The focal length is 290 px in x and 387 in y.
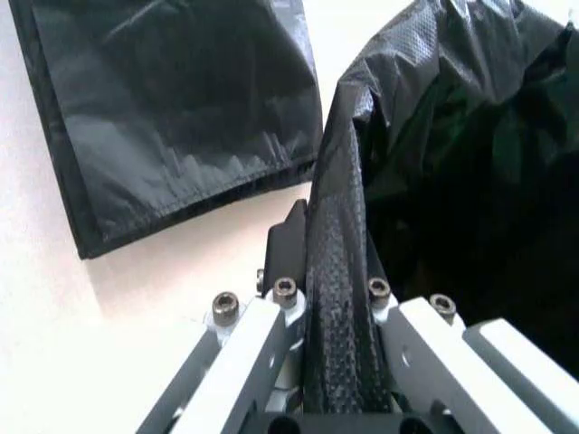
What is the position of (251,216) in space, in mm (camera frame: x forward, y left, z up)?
(404, 50, 2)

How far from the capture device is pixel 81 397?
294 mm

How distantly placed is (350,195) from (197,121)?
25.0cm

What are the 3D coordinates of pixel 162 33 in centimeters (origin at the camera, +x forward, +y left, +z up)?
(28.2, 12.2, 13.5)

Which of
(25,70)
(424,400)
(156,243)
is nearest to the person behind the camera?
(424,400)

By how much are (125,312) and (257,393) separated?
30.0 cm

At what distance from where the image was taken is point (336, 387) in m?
0.078

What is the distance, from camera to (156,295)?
0.332 m

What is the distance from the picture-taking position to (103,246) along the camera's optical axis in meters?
0.255

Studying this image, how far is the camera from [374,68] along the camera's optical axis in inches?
5.16

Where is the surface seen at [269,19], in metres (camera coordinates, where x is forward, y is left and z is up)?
(0.347, 0.022, 0.178)

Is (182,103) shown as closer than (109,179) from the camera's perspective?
No

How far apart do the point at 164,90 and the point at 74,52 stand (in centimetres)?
7.3

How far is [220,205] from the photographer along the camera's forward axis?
33.5 cm

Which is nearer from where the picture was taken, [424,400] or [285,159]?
[424,400]

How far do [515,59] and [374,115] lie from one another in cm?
9.8

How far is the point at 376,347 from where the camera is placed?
3.22 inches

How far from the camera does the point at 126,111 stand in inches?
10.54

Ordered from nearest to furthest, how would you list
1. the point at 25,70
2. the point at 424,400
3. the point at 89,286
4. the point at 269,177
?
the point at 424,400 < the point at 25,70 < the point at 89,286 < the point at 269,177

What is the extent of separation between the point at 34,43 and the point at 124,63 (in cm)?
6.3

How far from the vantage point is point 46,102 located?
23.6 centimetres

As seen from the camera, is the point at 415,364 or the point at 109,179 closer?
the point at 415,364

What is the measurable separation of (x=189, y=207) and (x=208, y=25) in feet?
0.476
